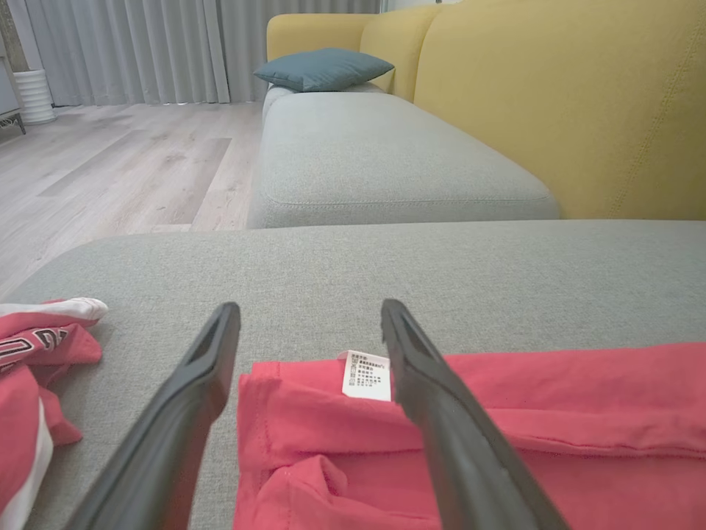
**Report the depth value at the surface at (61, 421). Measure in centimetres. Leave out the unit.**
17.1

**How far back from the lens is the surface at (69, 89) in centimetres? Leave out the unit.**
306.1

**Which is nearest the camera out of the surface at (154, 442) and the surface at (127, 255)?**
surface at (154, 442)

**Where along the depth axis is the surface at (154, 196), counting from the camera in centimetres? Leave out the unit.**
140.7

